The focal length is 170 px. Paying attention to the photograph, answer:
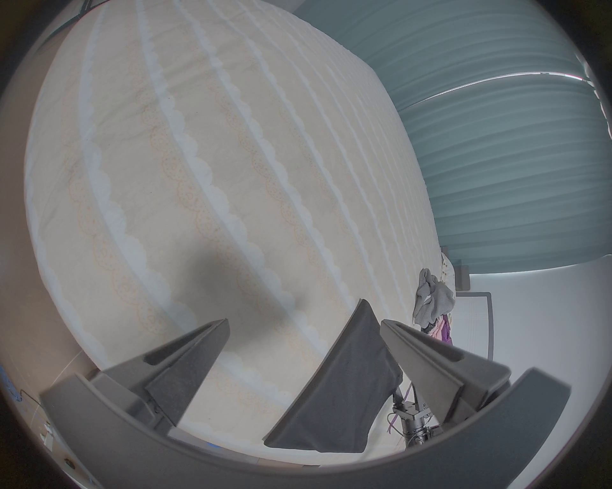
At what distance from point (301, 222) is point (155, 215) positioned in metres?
0.138

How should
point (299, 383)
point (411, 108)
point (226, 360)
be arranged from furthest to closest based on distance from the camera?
point (411, 108)
point (299, 383)
point (226, 360)

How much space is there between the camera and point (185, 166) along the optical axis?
108mm

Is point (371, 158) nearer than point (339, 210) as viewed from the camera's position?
No

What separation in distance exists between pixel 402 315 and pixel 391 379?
16.6 centimetres

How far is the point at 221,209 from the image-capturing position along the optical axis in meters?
0.128

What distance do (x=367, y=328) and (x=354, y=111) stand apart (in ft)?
1.530

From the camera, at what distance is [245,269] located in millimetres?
137

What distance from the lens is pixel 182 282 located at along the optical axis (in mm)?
103

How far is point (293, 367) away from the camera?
0.510 ft

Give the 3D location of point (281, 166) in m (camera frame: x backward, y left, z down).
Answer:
(-0.173, 0.027, -0.088)

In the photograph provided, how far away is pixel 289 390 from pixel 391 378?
30.6 centimetres

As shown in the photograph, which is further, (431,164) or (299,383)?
(431,164)

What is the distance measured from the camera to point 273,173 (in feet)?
0.544

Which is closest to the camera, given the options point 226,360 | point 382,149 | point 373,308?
point 226,360

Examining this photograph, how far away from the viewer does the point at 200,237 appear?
0.377 feet

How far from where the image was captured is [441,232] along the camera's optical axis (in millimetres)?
1327

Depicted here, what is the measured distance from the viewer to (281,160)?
17.4 centimetres

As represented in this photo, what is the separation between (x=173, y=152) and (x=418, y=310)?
0.647m

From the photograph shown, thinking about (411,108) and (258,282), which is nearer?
(258,282)

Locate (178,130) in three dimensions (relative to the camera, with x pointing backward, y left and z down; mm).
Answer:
(-102, 109, -98)

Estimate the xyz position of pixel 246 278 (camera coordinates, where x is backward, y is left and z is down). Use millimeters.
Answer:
(-136, 51, 29)

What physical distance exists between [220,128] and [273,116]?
0.076 meters
